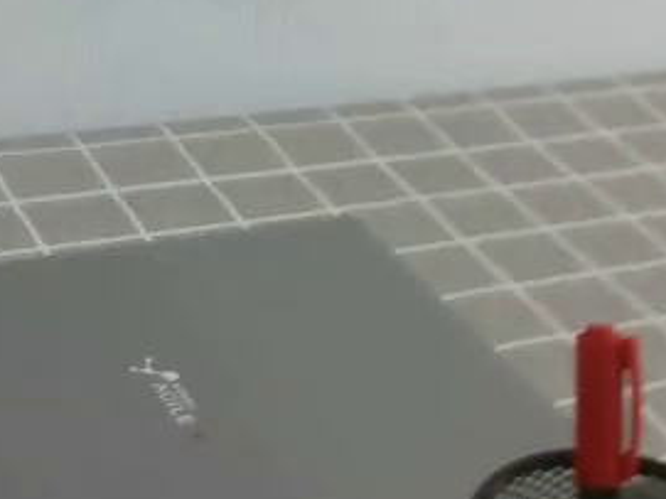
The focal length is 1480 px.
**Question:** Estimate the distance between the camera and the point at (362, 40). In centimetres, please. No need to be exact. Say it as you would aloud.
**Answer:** seventy-eight centimetres

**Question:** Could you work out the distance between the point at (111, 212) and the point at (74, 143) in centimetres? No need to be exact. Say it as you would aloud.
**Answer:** six centimetres

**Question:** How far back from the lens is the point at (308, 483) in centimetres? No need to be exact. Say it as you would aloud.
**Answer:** fifty-three centimetres

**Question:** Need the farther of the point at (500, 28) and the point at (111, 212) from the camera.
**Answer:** the point at (500, 28)

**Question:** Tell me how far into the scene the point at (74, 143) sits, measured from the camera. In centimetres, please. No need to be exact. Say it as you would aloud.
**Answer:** seventy-two centimetres

